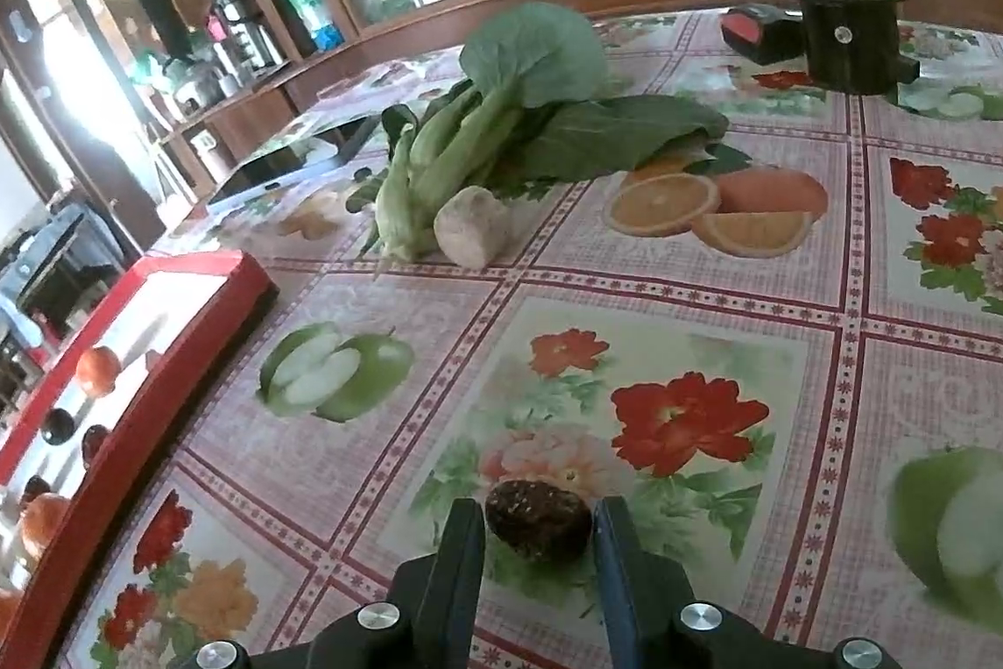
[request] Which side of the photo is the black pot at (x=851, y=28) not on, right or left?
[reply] left
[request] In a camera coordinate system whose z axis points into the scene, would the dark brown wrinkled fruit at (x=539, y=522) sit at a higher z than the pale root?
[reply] no
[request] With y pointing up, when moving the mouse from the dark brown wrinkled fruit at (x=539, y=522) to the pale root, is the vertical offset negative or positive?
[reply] positive
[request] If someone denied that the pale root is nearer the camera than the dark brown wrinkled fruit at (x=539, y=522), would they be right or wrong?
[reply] right
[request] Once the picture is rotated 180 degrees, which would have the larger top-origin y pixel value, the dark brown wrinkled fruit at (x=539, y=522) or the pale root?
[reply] the pale root
